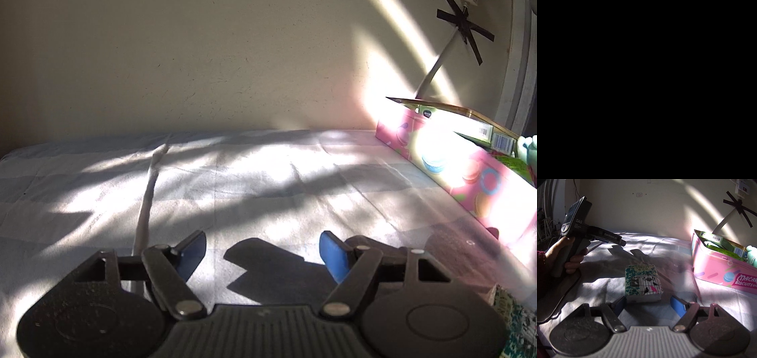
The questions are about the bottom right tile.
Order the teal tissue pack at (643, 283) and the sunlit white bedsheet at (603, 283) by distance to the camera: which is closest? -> teal tissue pack
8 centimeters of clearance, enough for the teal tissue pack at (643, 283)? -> yes
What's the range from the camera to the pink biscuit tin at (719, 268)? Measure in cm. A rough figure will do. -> 17
